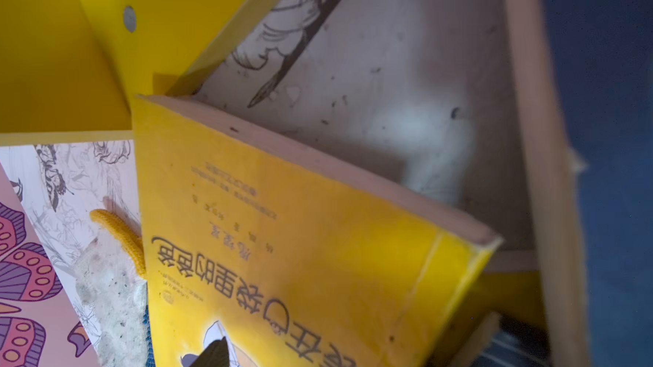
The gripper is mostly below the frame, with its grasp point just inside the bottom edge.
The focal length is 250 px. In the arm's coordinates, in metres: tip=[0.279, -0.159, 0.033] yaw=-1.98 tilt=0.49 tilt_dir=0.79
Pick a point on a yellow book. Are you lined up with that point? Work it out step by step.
Yellow book: at (302, 259)
Going straight down, the gripper lands at: (314, 356)
Gap right in the picture ≈ 0.000 m
Gap up in the picture ≈ 0.041 m
Picture right, in the arm's axes = (cos(yaw), sin(yaw)) = (cos(-1.98), sin(-1.98)) = (-0.398, -0.917)
Picture up, in the arm's axes = (-sin(yaw), cos(yaw)) = (0.917, -0.398)
Move = gap right · picture right + gap up · picture up = 0.000 · (-0.398, -0.917) + 0.041 · (0.917, -0.398) = (0.038, -0.016) m
Target = tip + move = (0.279, -0.159) + (0.038, -0.016) = (0.317, -0.175) m
Length of the move = √(0.038² + (-0.016)²) = 0.041 m
Lined up (within 0.02 m)? 0.041 ≥ 0.02, so no
